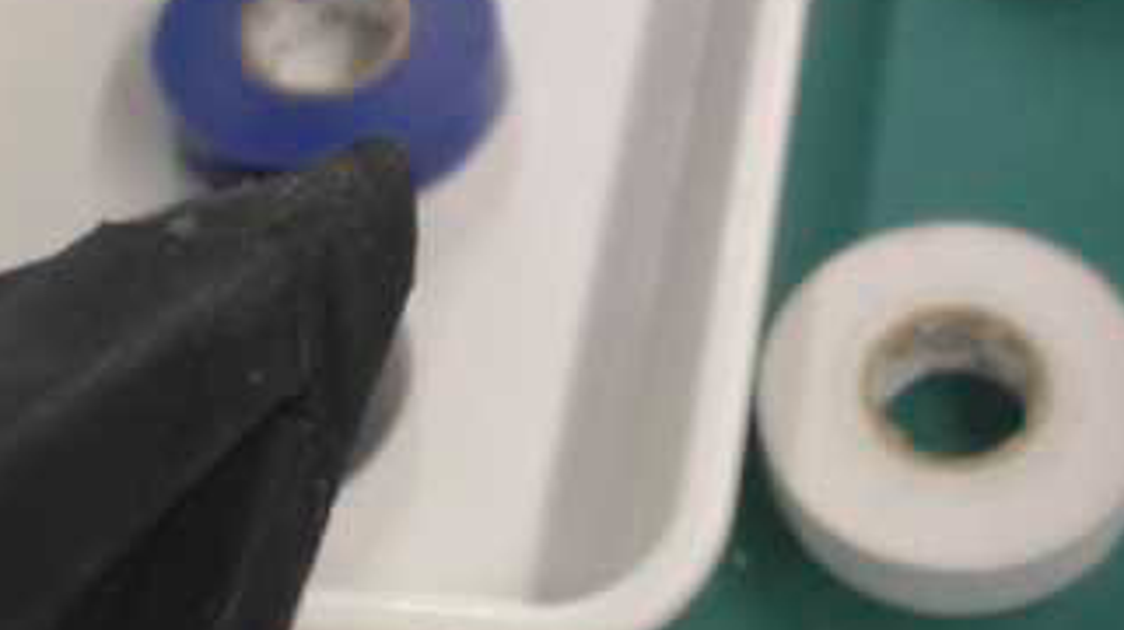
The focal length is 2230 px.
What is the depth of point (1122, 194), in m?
0.473
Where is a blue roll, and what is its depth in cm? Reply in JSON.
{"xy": [330, 26], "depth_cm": 50.1}
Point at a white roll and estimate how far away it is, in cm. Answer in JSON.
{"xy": [936, 533], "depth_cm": 40.4}
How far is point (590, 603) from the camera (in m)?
0.374
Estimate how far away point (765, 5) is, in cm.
45.4
